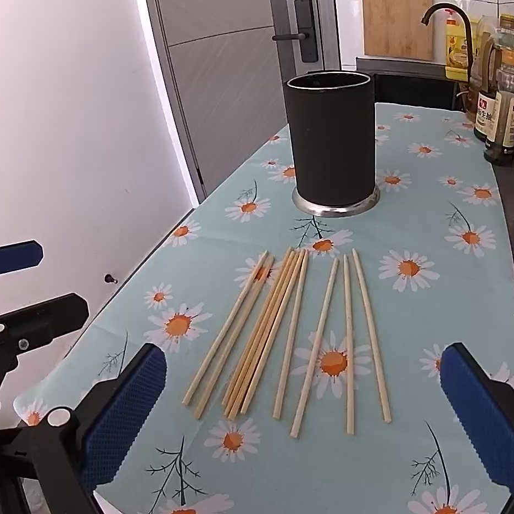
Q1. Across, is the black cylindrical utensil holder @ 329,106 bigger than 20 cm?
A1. No

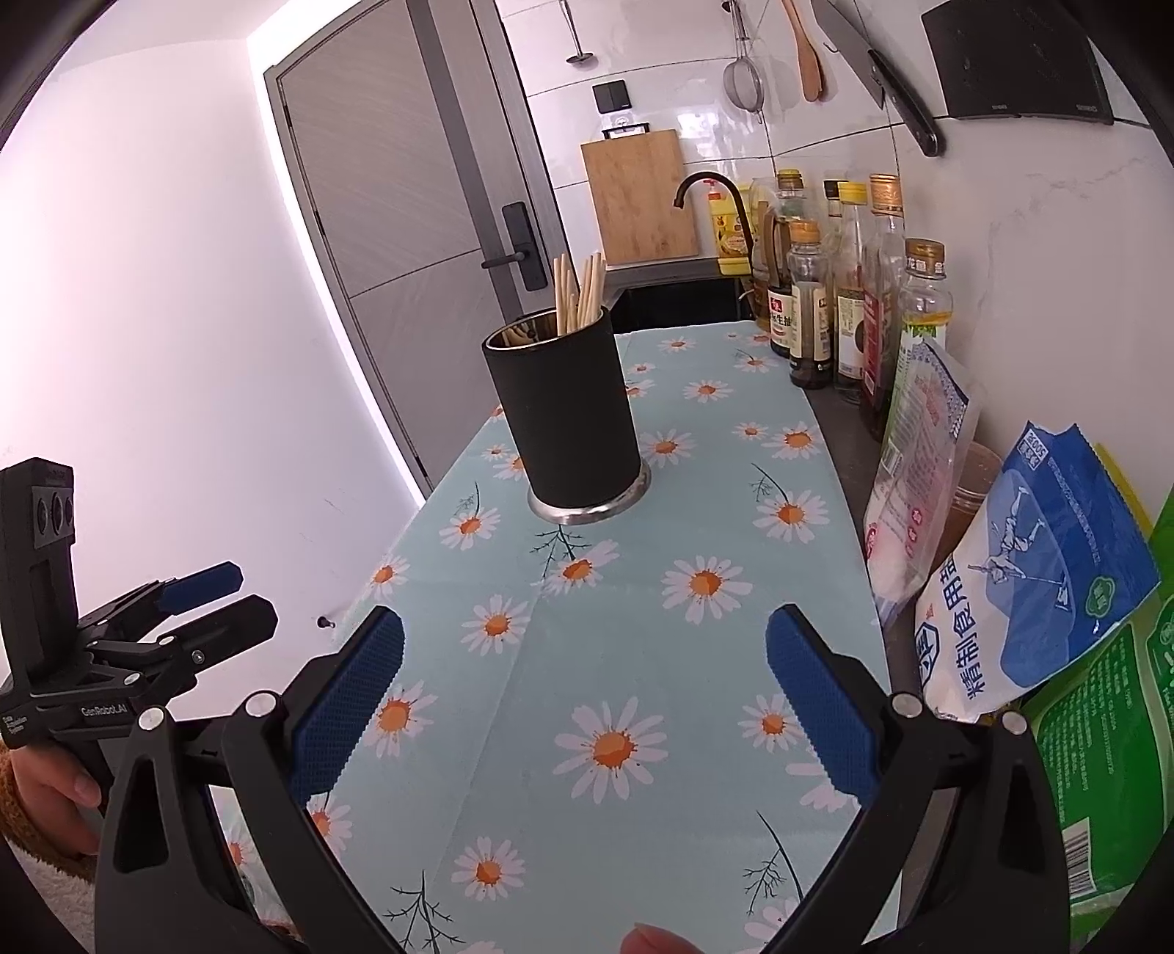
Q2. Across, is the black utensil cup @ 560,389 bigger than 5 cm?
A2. Yes

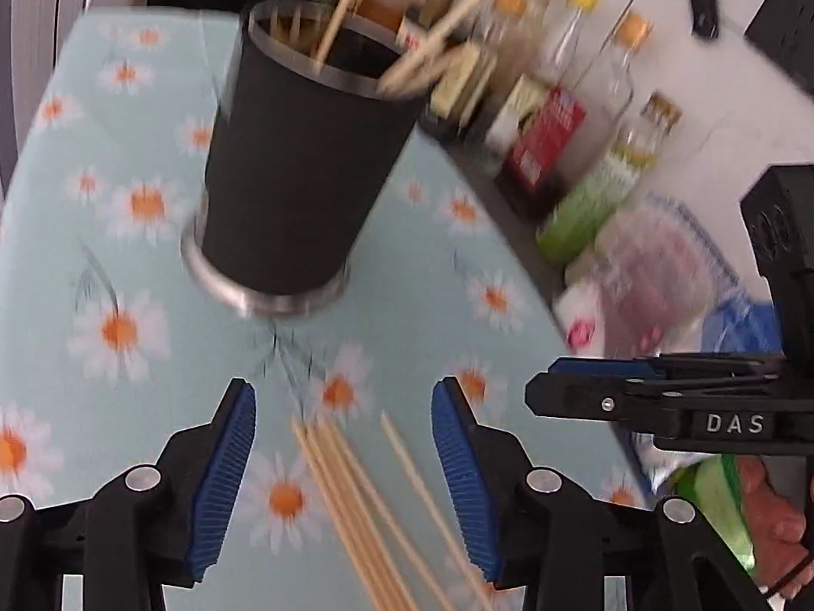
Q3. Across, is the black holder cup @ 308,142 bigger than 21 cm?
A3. No

